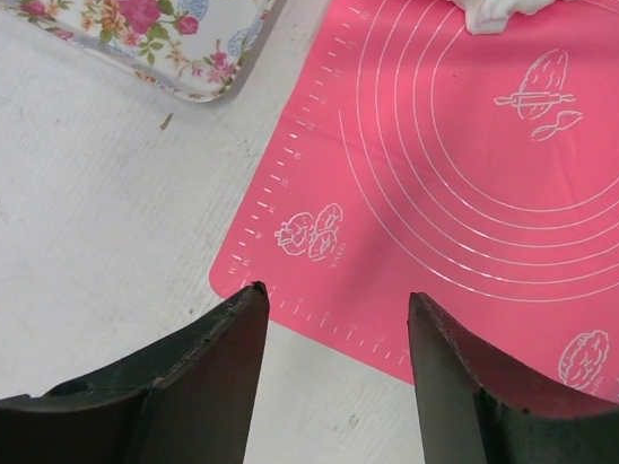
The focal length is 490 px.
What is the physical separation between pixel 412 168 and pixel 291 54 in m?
0.11

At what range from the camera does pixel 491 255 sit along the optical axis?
31.2cm

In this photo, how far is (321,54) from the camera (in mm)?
312

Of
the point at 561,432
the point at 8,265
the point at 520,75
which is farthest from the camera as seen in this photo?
the point at 8,265

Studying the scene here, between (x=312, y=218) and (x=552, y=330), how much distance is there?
0.581 feet

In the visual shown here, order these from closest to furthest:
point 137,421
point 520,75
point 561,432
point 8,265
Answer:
1. point 561,432
2. point 137,421
3. point 520,75
4. point 8,265

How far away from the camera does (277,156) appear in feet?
1.04

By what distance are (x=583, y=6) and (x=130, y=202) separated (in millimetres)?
315

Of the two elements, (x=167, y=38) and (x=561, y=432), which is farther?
(x=167, y=38)

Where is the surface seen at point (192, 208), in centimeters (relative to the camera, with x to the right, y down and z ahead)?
(-7.5, -1.5, 32.4)

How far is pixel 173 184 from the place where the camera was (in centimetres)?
32.5

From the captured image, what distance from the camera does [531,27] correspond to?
0.978 ft

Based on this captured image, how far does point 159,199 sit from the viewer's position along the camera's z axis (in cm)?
32.6

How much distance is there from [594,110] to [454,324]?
0.26 metres

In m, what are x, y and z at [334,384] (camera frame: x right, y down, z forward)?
(0.018, 0.102, 0.324)

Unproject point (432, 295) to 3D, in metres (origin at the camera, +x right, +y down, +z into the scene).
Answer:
(0.081, 0.042, 0.316)

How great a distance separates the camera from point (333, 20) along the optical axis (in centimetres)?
31.0

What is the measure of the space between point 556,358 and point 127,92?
33.1 centimetres

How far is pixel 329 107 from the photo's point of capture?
0.31 m

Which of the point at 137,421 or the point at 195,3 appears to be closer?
the point at 137,421

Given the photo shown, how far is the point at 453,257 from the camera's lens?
0.31m

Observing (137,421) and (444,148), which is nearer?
(137,421)

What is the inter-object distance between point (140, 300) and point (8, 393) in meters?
0.11
